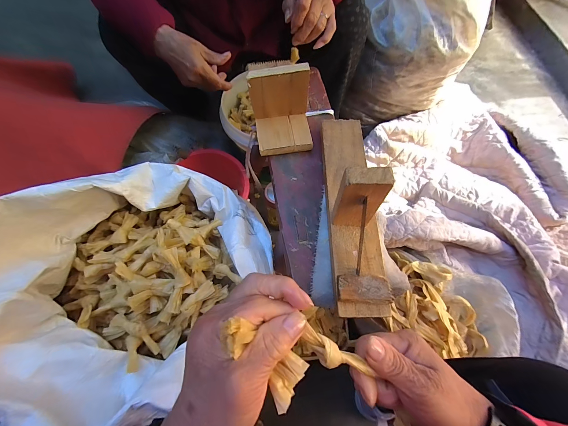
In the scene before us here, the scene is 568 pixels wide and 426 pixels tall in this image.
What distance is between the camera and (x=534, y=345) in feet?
1.853

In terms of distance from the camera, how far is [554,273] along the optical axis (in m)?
0.617

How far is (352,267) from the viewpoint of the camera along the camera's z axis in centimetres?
29.7

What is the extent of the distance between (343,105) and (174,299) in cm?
75.8

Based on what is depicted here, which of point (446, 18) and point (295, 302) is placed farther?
point (446, 18)

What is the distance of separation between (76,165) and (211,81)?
440mm

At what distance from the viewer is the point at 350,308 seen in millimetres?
280

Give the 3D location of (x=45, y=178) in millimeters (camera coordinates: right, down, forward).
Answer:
(-589, -85, 629)

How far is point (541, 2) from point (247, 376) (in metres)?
1.998

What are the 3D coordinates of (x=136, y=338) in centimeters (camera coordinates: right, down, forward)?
(-18.3, 15.6, 31.5)

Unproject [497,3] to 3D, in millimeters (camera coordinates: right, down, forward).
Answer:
(1108, -1087, 1323)

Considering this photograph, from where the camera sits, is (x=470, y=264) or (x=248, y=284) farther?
(x=470, y=264)

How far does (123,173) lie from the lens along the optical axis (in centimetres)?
35.5

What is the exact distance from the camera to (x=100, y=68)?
1.144m

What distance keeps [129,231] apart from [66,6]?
165.3cm

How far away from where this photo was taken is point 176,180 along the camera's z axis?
37.8cm

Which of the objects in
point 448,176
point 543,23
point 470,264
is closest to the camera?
point 470,264

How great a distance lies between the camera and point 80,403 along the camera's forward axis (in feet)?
0.866

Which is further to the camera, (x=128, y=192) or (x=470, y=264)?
(x=470, y=264)

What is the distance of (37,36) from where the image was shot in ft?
3.970

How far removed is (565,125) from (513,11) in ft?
2.375

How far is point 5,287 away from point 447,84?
108.0 cm

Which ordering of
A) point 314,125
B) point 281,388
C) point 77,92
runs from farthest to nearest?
1. point 77,92
2. point 314,125
3. point 281,388
